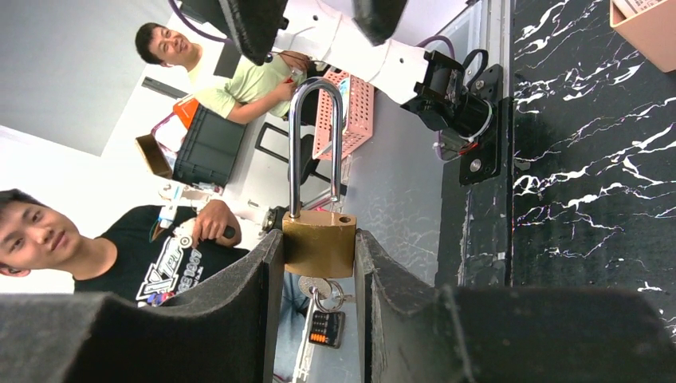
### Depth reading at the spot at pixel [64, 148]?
About 204.0cm.

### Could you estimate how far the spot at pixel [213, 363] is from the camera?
About 6.2cm.

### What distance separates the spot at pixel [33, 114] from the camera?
About 203.5cm.

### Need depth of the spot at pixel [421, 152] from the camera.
About 67.1cm.

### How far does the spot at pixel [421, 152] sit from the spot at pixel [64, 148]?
About 226.4cm.

